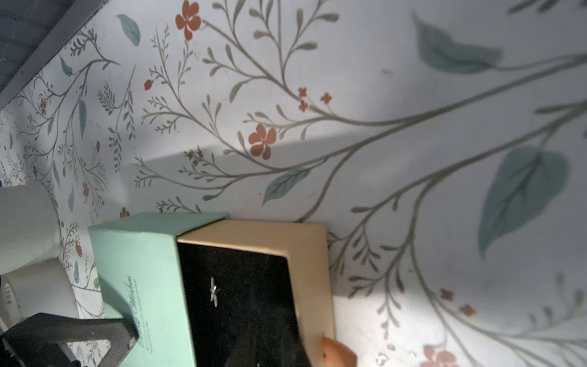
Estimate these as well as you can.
- the spot at (x=248, y=137) → the spot at (x=146, y=325) length (inches): 4
- sensor-to-spot at (x=412, y=132) distance (inches): 3
- deeper object, the spot at (x=50, y=3) vs the spot at (x=260, y=58): spot at (x=50, y=3)
- nearest to cam (the spot at (x=175, y=124)|the spot at (x=352, y=248)): spot at (x=352, y=248)
- the spot at (x=248, y=137) camera depth (inches): 5
- depth of the spot at (x=146, y=325) (inches): 5
- distance between the spot at (x=352, y=248) and the spot at (x=175, y=124) (inches): 5
